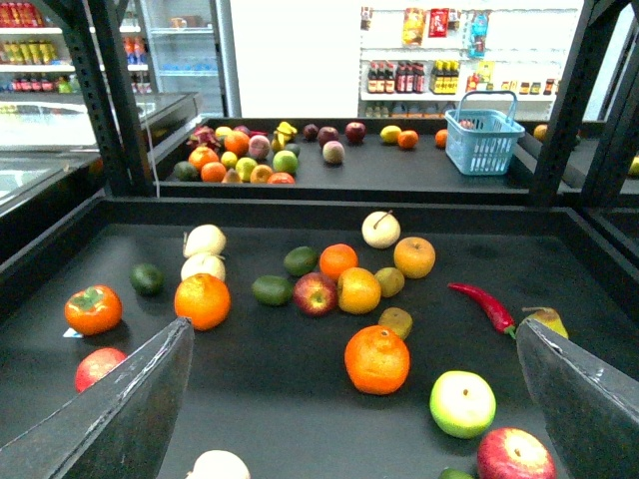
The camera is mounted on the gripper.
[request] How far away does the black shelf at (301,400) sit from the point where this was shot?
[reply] 58.6 cm
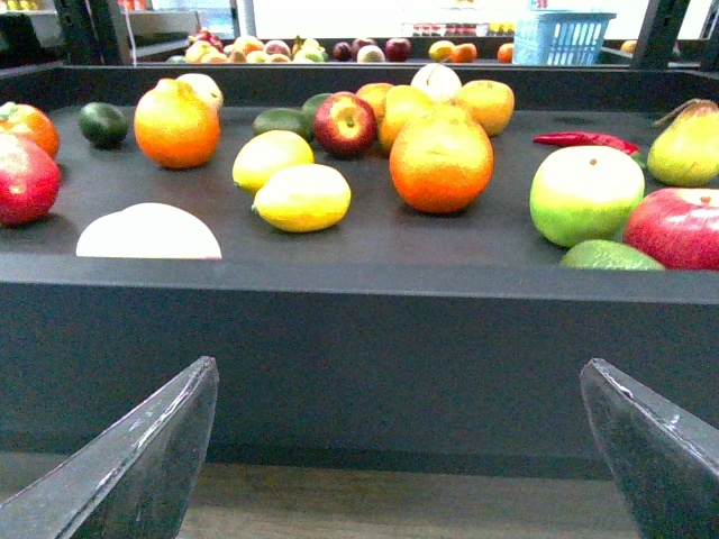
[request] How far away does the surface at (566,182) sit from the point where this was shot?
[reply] 32.6 cm
